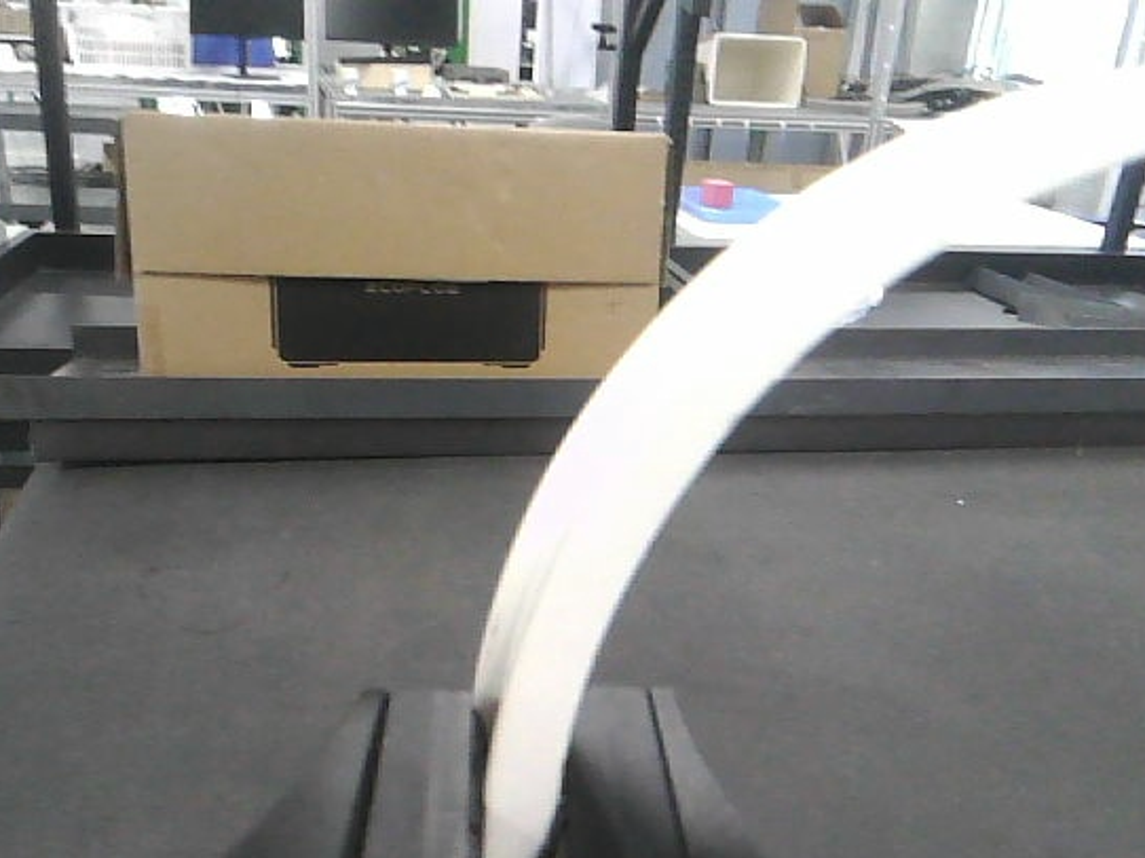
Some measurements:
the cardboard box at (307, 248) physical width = 0.209 m
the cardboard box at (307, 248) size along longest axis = 0.446 m
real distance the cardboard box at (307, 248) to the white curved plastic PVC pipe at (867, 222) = 0.823 m
